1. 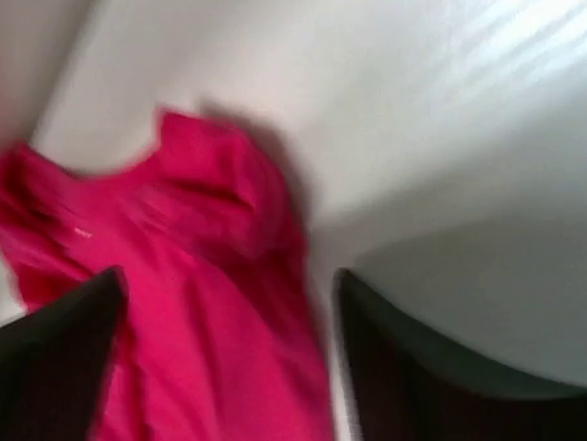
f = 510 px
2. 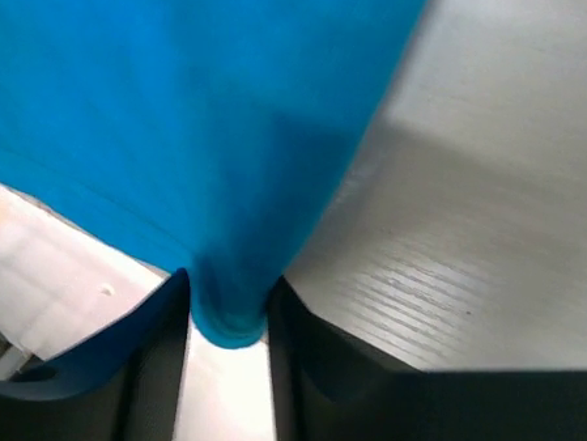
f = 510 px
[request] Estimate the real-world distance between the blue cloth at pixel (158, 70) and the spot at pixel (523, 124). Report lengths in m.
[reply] 0.067
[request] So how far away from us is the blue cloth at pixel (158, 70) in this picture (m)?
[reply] 0.101
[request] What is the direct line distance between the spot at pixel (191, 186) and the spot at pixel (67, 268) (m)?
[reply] 0.156
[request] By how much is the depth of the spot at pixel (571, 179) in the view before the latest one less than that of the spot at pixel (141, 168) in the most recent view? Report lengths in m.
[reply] 0.025
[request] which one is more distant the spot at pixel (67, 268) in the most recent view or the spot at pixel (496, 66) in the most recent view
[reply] spot at pixel (67, 268) in the most recent view
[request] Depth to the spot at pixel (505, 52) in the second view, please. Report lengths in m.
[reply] 0.068
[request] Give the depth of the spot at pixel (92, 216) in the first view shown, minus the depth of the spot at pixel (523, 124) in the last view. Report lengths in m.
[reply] 0.163
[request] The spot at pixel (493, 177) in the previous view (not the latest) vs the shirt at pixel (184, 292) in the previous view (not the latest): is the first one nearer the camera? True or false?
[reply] True.
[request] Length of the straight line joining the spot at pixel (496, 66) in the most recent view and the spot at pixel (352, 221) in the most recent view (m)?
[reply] 0.047
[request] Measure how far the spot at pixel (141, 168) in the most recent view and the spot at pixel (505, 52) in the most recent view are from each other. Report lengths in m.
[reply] 0.091
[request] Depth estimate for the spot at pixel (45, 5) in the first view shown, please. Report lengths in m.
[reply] 0.184
